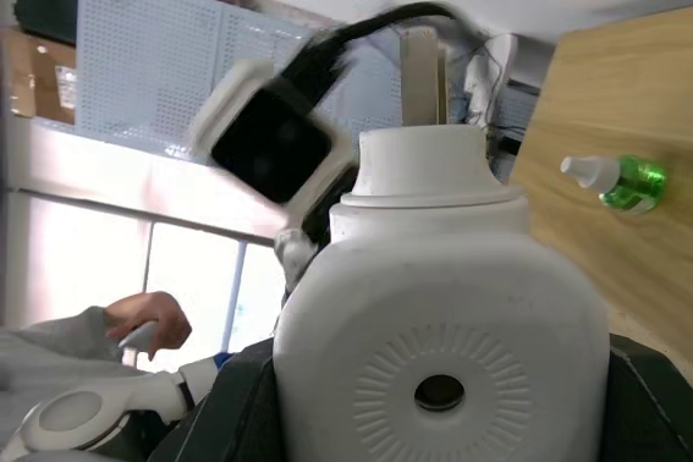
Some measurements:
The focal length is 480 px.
Thinking about their actual sizes, which is smaller, the bottle or the white cap seen at (595, 174)?
(A) the bottle (B) the white cap
B
What camera-frame translation would place the bottle seen at (628, 182) exactly where the white cap seen at (595, 174) is (left/right, up/down, forward/back)?
(A) right: 2.8 centimetres / up: 0.6 centimetres / back: 0.3 centimetres (B) left: 2.8 centimetres / up: 0.6 centimetres / back: 0.3 centimetres
B
